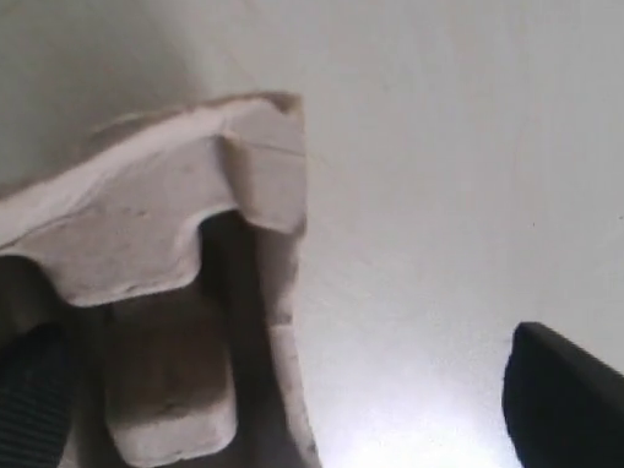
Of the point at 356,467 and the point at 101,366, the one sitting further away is the point at 356,467.
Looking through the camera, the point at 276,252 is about 11 cm away.
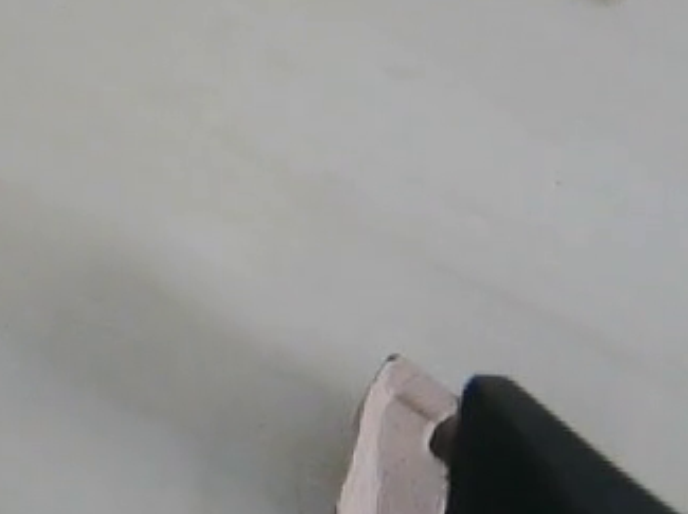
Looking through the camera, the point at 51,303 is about 39 cm away.
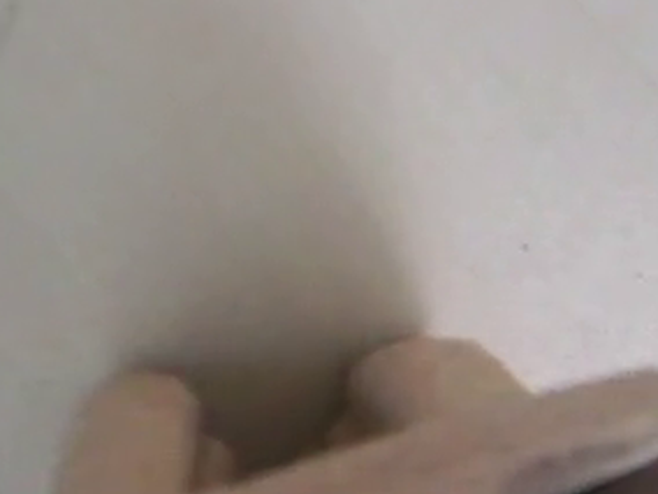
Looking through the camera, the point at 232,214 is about 12 cm away.
